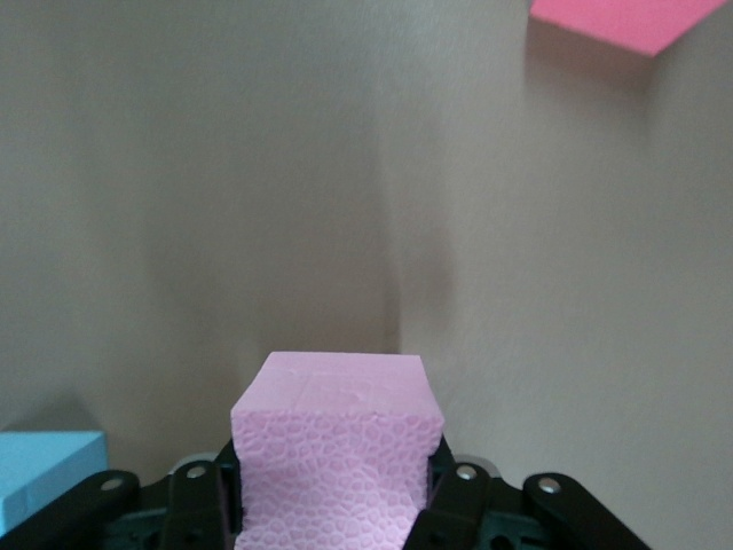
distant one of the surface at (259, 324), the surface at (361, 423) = surface at (259, 324)
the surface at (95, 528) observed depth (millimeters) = 95
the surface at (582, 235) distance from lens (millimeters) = 206
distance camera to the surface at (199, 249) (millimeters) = 216
